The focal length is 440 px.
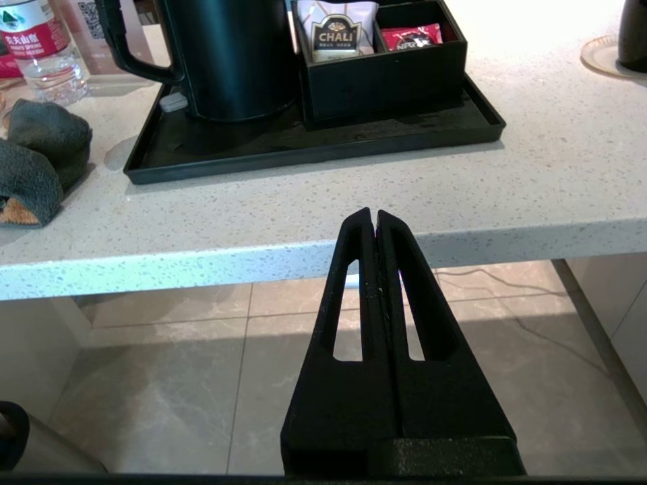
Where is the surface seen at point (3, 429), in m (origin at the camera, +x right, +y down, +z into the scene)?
(-0.613, 0.360, 0.863)

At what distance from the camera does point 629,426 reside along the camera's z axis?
1.04 metres

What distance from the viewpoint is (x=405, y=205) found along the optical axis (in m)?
0.37

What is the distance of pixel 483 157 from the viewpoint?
1.343 feet

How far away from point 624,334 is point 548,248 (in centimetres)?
99.4

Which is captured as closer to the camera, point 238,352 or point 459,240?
point 459,240

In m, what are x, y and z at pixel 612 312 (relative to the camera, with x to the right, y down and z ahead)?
(0.775, 0.188, 1.154)

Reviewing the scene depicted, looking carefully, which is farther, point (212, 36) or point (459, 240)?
point (212, 36)

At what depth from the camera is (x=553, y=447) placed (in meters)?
1.03

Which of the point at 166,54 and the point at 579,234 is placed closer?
the point at 579,234

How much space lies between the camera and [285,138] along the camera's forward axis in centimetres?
45.2

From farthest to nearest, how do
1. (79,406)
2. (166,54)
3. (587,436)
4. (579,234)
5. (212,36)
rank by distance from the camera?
(79,406) → (587,436) → (166,54) → (212,36) → (579,234)

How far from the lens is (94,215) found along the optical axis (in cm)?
38.5

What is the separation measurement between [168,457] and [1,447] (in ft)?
1.39

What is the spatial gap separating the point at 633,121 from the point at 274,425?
104.1 centimetres

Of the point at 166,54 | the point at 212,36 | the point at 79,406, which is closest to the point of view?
the point at 212,36

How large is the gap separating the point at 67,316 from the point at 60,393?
0.23 meters

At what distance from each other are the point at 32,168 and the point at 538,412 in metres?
1.17

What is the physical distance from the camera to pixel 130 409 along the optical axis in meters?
1.25

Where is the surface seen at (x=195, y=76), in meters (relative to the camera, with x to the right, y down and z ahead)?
(-0.129, -0.169, 0.456)

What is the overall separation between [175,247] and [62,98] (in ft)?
1.14

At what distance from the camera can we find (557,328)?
1239 millimetres

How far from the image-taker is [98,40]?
584 millimetres
